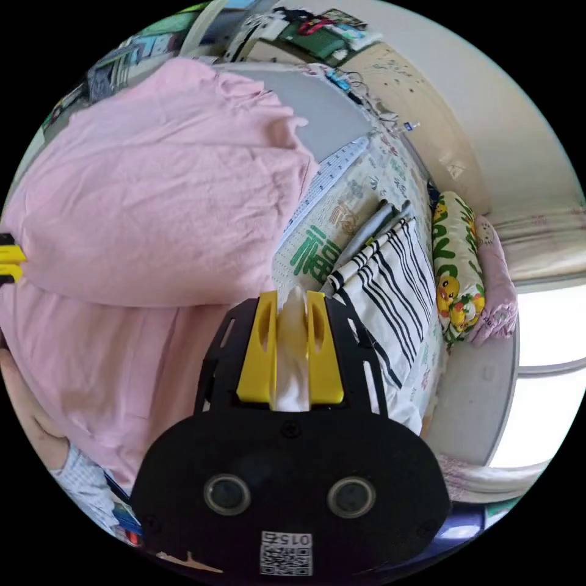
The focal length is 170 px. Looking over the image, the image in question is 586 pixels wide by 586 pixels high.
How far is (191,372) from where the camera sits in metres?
0.20

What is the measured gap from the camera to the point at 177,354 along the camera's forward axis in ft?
0.65

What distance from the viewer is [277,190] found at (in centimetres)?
29.8

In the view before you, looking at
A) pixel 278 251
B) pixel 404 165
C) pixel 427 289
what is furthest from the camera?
pixel 404 165

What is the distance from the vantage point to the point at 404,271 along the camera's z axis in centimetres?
46.7

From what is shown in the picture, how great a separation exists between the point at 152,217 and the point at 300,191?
284 millimetres

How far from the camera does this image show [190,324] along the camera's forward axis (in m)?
0.21

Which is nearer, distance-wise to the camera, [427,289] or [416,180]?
[427,289]

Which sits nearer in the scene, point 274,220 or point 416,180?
point 274,220

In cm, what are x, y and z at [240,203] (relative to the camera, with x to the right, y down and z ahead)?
(-9.5, -16.0, 26.0)

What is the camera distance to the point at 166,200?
0.20 m

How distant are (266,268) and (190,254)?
12.2 centimetres

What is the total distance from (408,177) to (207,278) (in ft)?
4.42

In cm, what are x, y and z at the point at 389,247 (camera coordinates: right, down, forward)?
(25.7, -14.2, 43.0)

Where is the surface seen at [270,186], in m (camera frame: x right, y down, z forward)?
(-0.050, -0.215, 0.292)

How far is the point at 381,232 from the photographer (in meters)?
0.45

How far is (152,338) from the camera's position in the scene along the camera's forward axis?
185 millimetres

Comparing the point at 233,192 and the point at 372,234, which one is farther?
the point at 372,234

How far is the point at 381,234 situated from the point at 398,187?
56.5 cm

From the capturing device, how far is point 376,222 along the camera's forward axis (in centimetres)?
44.6

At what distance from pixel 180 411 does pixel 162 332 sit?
109mm

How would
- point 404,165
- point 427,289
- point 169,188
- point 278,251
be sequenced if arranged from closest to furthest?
point 169,188 < point 278,251 < point 427,289 < point 404,165

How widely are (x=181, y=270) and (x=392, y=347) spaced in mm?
485
